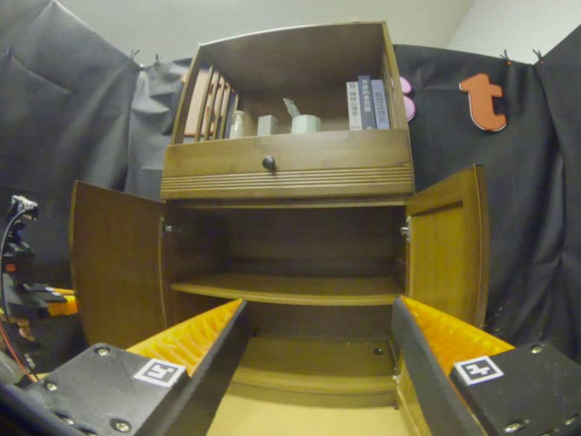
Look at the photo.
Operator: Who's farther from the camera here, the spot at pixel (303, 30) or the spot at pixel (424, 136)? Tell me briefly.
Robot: The spot at pixel (424, 136).
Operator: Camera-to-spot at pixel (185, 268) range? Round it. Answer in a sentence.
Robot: The depth is 66 centimeters.
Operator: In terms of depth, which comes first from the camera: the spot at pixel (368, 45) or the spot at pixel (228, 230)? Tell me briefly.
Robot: Going with the spot at pixel (368, 45).
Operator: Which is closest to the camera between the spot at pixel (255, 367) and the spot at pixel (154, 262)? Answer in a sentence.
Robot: The spot at pixel (154, 262) is in front.
